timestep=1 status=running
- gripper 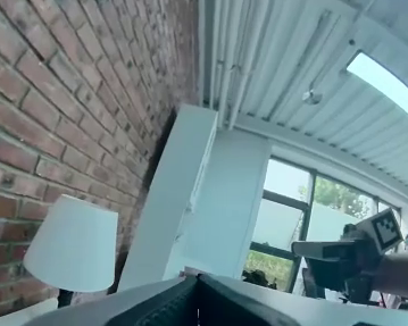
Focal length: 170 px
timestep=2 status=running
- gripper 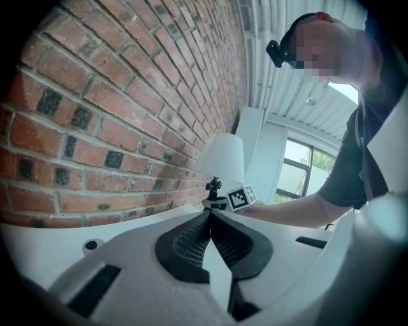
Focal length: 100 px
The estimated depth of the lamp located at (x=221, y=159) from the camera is 0.3 metres.
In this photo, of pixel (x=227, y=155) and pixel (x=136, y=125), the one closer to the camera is pixel (x=136, y=125).
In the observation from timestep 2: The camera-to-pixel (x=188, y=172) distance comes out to 0.5 metres.
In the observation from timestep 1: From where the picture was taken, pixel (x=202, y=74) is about 1.7 metres away.
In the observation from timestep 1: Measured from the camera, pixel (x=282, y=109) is 2.3 metres away.
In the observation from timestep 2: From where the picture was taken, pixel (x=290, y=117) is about 1.9 metres away.
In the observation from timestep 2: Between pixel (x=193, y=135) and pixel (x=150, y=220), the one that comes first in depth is pixel (x=150, y=220).
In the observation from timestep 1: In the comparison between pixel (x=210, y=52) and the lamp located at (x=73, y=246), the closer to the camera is the lamp located at (x=73, y=246).
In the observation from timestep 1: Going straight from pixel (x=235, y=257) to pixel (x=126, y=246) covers 1.5 metres.
